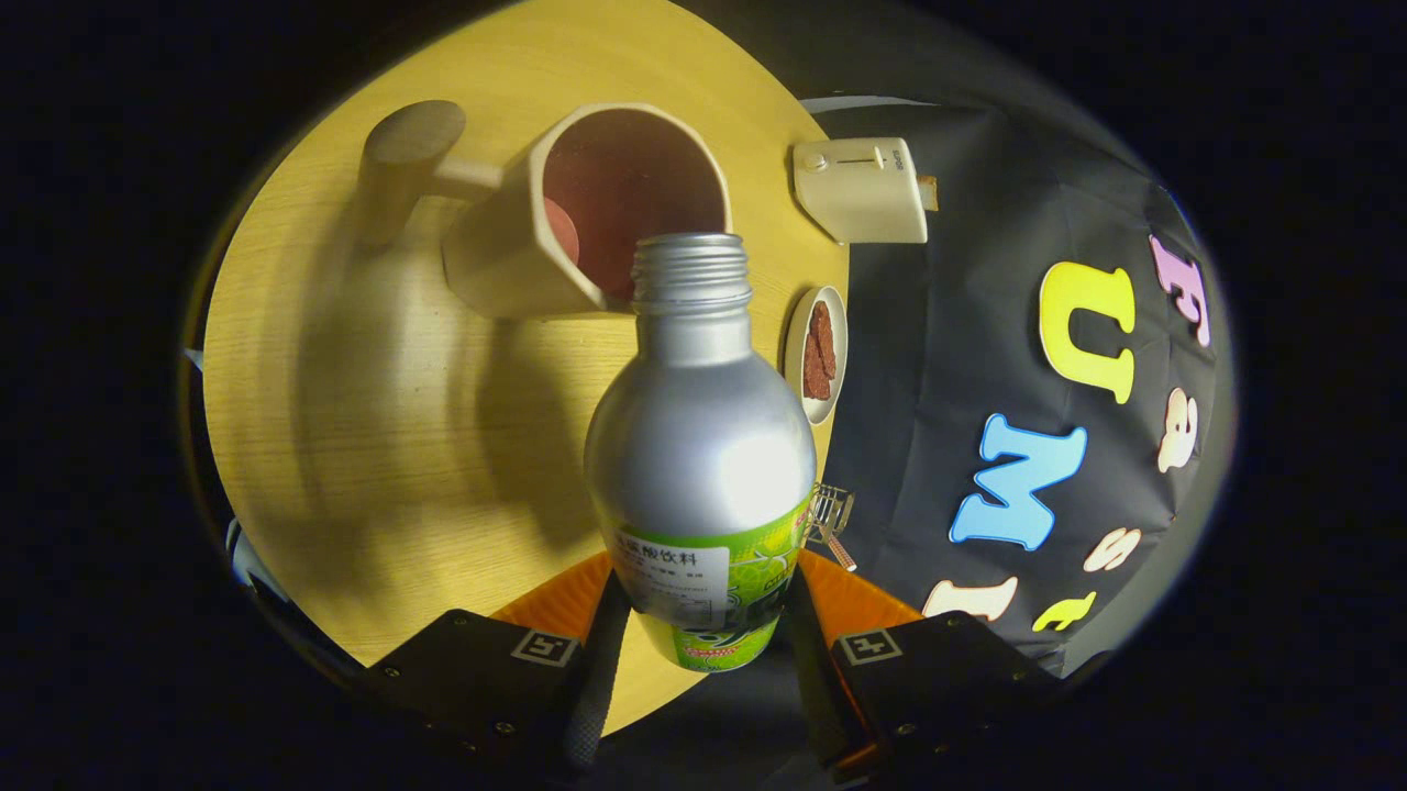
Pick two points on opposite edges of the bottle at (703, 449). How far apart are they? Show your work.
True size ≈ 5.8 cm
Edge pixels: (588, 486), (806, 416)
Size in pixels = √((806 − 588)² + (486 − 416)²) = 229 px
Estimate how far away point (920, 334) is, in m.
0.62
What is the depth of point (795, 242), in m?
0.42
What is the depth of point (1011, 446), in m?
0.54
